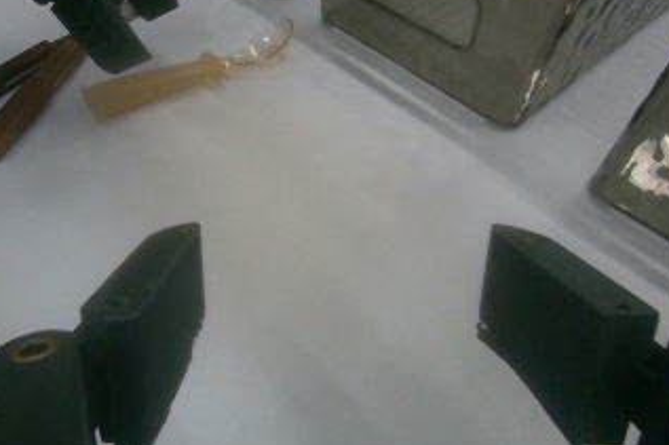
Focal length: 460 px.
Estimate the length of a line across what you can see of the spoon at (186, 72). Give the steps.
Real span ~ 12.8 cm
Edges: (89, 106), (287, 38)
Apparent span = sqrt((287 - 89)**2 + (106 - 38)**2) = 209 px
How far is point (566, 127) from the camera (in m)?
0.237
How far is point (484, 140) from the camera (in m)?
0.235
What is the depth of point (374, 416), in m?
0.162
